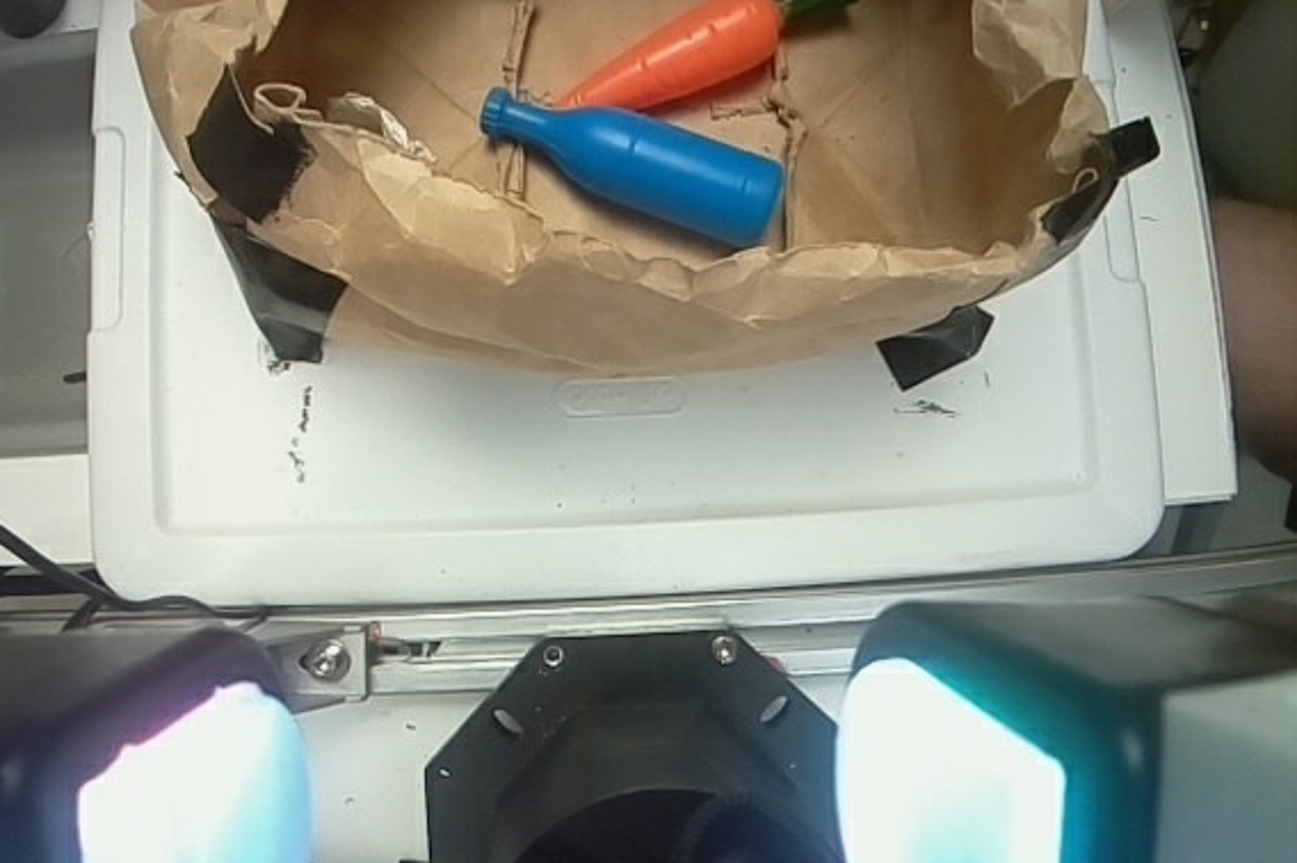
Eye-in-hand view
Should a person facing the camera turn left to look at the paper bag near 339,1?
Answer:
no
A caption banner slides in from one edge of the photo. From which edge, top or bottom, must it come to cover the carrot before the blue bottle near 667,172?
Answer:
top
